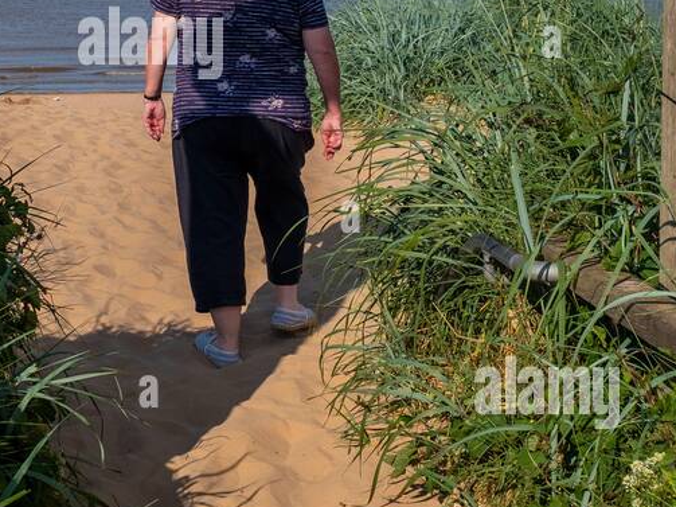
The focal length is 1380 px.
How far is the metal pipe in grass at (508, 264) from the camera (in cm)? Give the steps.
Opposite edges: (466, 243), (559, 282)
Real span ≈ 31.9 cm
Apparent span = √((559 − 466)² + (282 − 243)²) = 101 px
Distance from the camera = focal length × real span / apparent span = 1380 × 31.9 / 101 = 435.9 cm
